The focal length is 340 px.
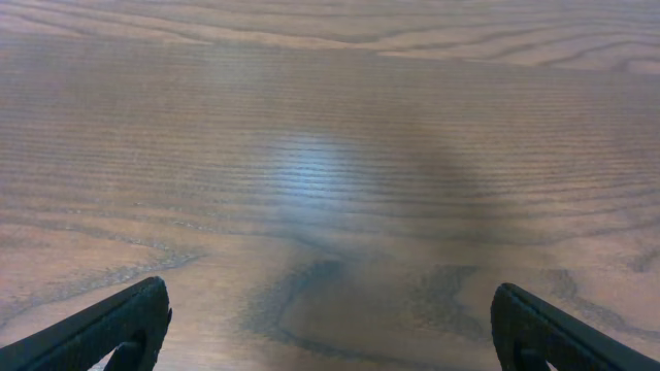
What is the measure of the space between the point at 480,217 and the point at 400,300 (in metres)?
0.07

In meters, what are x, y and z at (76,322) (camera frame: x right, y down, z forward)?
(-0.050, 0.028, 0.066)

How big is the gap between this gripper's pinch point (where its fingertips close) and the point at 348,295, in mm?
91

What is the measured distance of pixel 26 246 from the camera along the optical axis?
184 millimetres

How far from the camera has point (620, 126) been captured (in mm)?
255

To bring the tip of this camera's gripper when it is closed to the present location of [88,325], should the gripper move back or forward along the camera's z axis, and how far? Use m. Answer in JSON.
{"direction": "back", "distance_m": 0.029}

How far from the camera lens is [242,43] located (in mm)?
277

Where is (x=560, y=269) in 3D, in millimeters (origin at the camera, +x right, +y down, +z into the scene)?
(138, 50, 195)

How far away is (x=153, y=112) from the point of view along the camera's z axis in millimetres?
236

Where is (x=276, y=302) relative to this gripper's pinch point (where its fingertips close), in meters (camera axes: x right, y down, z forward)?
(-0.026, 0.028, 0.083)

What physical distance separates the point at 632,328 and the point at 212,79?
30.8cm

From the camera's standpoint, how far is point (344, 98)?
0.25 metres

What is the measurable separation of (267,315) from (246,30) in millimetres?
234

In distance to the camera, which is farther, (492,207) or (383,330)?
(492,207)

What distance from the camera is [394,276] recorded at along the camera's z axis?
0.19 m

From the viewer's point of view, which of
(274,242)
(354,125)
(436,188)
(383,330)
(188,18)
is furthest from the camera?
(188,18)

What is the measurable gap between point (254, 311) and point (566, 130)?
25.5 cm

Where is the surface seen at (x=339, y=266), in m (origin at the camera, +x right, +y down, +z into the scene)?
(0.007, 0.047, 0.189)

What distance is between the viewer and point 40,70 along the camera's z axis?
25.0 centimetres

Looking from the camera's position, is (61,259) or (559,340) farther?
(61,259)

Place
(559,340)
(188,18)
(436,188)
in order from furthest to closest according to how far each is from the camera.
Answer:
(188,18) → (436,188) → (559,340)

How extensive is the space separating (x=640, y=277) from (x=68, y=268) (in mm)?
326

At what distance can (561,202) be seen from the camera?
0.22m

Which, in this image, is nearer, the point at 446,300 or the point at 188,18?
the point at 446,300

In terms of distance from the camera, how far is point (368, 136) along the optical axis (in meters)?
0.24

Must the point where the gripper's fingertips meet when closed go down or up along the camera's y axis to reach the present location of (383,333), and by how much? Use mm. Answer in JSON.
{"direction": "down", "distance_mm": 43}
